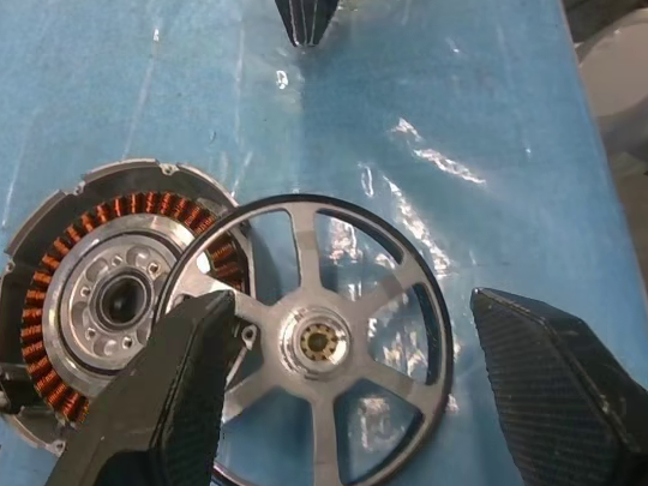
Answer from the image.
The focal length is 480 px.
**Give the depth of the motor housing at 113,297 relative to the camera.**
0.151 m

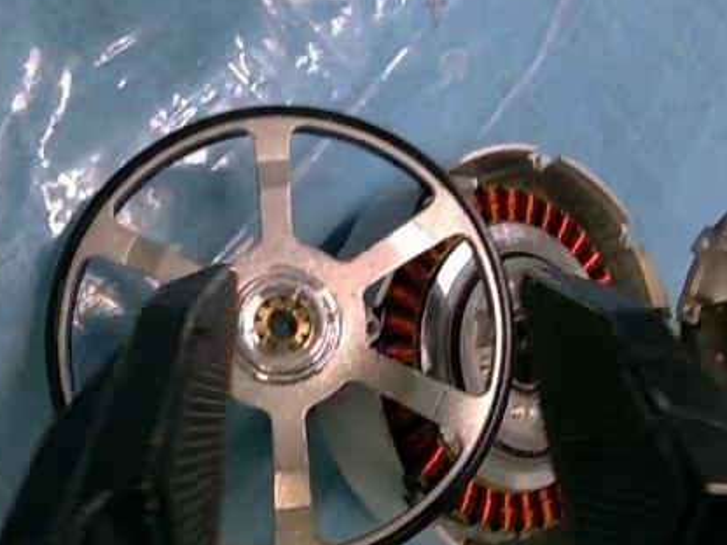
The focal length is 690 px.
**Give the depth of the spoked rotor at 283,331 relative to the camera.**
0.121 m

